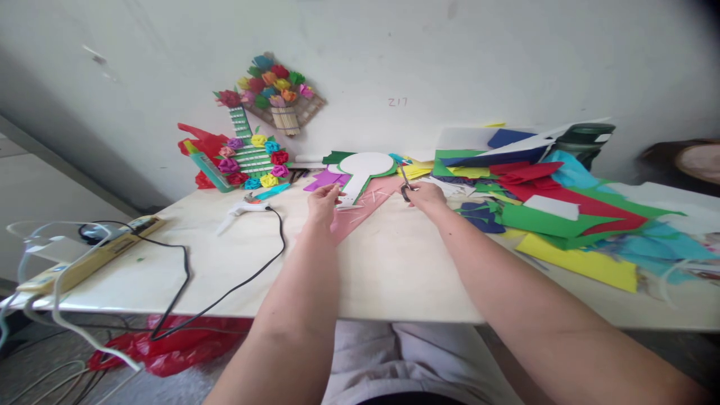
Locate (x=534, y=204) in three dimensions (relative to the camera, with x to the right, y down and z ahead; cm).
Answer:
(37.4, 1.0, 36.5)

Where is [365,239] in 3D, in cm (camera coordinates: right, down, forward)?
(2.3, 10.0, 34.5)

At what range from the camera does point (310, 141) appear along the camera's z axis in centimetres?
71.9

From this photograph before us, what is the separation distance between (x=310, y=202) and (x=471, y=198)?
0.390m

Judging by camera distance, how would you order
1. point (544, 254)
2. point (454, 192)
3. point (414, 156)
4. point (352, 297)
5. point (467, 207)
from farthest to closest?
point (414, 156) → point (454, 192) → point (467, 207) → point (544, 254) → point (352, 297)

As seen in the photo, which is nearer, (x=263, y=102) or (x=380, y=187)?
(x=380, y=187)

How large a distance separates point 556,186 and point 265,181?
0.772m

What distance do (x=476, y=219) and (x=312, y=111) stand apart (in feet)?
2.242

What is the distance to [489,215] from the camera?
14.22 inches

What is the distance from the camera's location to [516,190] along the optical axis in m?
0.398

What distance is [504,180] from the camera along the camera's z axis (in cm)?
40.5

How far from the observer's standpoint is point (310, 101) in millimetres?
605

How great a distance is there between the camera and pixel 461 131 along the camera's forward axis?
655mm

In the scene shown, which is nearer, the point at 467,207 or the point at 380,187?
the point at 467,207

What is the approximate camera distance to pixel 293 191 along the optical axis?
54.5cm

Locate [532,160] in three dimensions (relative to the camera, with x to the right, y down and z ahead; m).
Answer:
(0.459, -0.137, 0.451)

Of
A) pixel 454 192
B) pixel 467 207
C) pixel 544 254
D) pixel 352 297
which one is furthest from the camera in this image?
pixel 454 192

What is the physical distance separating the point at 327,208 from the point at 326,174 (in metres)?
0.335

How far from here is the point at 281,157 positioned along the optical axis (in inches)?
23.09

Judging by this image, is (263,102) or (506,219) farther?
(263,102)

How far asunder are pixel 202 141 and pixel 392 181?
0.630 m

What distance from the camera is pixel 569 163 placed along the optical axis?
40.5cm

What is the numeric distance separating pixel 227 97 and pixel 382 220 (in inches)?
27.26
